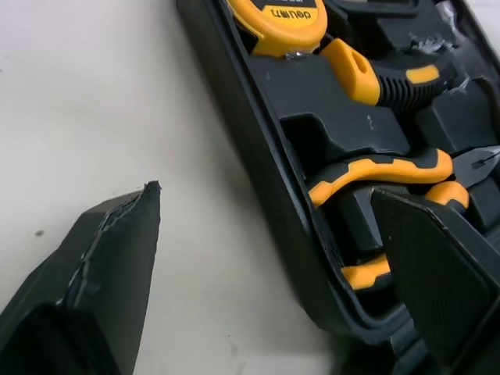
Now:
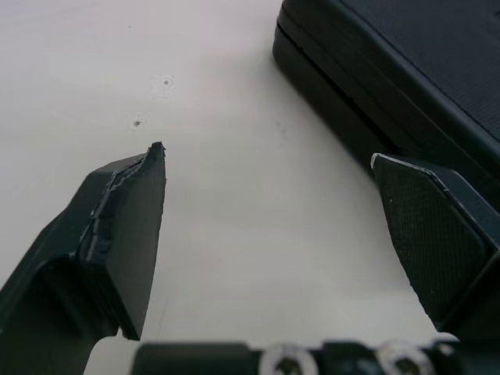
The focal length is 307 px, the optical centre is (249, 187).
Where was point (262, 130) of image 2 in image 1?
[207, 290]
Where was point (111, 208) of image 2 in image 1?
on the gripper
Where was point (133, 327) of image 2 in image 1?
on the gripper
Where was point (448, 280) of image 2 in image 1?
on the gripper
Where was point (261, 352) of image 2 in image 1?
on the gripper
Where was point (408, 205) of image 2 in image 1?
on the gripper
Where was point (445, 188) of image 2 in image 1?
on the gripper
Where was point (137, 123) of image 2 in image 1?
out of view
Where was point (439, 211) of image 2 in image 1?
on the gripper
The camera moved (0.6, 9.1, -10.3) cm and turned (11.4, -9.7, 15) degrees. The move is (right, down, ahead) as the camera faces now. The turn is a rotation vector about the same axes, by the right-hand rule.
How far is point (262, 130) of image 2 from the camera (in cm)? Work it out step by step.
Match in image 1: (207, 290)
Lens distortion: small
With the camera's turn undone = (207, 290) rotated by (-11.4, 9.7, -15) degrees = (297, 364)
Shift in y = 364 - 130 = 234 px
Pixels from centre = 364 - 187 = 177 px
Depth = (focal length * move down - pixels from centre * move ahead) / shift = (307 * 9.1 - 177 * (-10.3)) / 234 = (2793.7 - (-1823.1)) / 234 = 4616.8 / 234 = 19.7 cm
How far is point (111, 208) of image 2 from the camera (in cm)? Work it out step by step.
Match in image 1: it moves with the camera, so can't triangulate
Depth by eye ~ 6.0 cm
